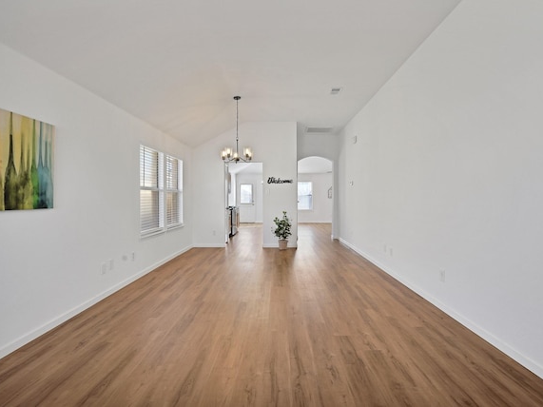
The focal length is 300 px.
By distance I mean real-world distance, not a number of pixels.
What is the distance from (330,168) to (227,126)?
7405mm

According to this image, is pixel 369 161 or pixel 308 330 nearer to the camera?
pixel 308 330

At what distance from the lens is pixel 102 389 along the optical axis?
196cm

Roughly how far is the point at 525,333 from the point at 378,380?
1162 mm

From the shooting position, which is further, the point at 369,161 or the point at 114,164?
the point at 369,161

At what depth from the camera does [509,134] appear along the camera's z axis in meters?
2.35

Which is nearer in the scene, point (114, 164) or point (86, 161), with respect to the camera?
point (86, 161)

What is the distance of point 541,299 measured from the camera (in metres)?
2.06

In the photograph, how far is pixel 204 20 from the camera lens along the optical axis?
2999 millimetres

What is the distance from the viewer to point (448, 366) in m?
2.19

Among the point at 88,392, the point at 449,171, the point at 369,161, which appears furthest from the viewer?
the point at 369,161

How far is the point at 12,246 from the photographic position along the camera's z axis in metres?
2.48

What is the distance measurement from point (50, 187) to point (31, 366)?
1.56m

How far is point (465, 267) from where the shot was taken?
288 centimetres

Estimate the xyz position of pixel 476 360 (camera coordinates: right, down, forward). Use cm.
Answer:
(155, 119, 226)

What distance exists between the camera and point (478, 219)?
2.70 meters

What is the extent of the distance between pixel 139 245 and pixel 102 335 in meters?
2.15

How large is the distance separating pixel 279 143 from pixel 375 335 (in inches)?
222

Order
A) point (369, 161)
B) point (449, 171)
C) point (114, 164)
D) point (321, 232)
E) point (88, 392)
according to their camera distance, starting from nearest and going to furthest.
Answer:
point (88, 392) < point (449, 171) < point (114, 164) < point (369, 161) < point (321, 232)

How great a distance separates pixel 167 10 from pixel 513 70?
115 inches

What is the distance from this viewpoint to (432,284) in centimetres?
351

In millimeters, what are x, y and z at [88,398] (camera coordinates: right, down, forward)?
(-1132, 1213, 1861)

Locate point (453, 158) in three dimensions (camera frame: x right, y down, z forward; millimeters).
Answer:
(1883, -468, 3112)
